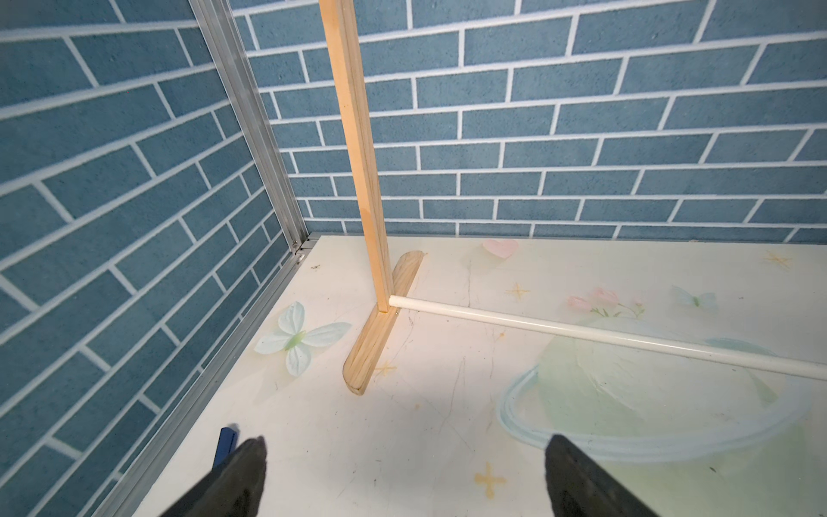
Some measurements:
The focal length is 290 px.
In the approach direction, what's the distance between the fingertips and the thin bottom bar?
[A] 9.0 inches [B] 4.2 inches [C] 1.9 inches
[A] 9.0 inches
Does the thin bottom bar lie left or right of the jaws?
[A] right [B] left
[A] right
